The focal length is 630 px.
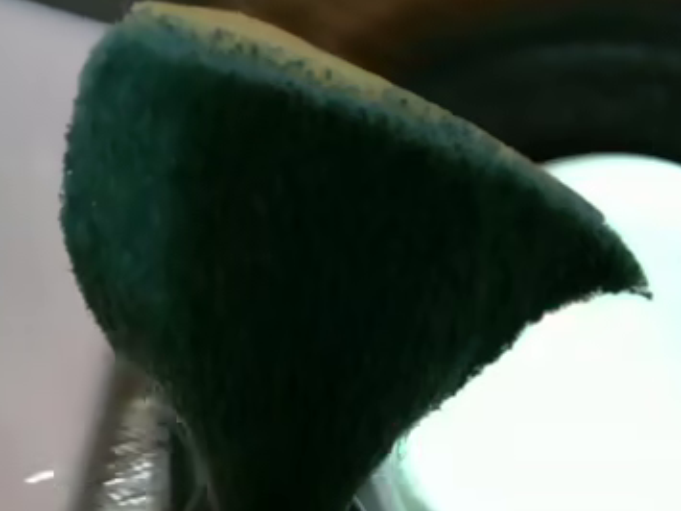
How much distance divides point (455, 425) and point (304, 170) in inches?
8.34

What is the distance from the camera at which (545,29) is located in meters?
0.251

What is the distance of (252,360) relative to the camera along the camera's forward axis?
68mm

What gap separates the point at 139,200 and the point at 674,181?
0.254 meters

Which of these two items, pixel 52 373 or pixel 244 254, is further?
pixel 52 373

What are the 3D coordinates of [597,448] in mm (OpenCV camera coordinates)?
(106, 80, 268)

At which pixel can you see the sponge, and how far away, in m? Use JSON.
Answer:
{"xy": [307, 260], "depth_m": 0.068}

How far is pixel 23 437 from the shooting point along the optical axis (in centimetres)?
22.7

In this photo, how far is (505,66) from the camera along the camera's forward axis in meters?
0.250

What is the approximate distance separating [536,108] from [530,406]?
0.391ft

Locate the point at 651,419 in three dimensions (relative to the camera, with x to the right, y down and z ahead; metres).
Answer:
(0.129, 0.069, 0.272)

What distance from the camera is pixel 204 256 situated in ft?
0.220

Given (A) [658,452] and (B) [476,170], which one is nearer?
(B) [476,170]

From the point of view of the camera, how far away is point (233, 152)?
0.067 meters

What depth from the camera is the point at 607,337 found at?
26.6 cm

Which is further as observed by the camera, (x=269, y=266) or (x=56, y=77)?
(x=56, y=77)

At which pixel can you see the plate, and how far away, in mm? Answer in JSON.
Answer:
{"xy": [634, 410], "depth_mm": 270}

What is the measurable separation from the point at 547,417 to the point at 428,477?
2.16 inches

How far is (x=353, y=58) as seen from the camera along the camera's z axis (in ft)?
0.808
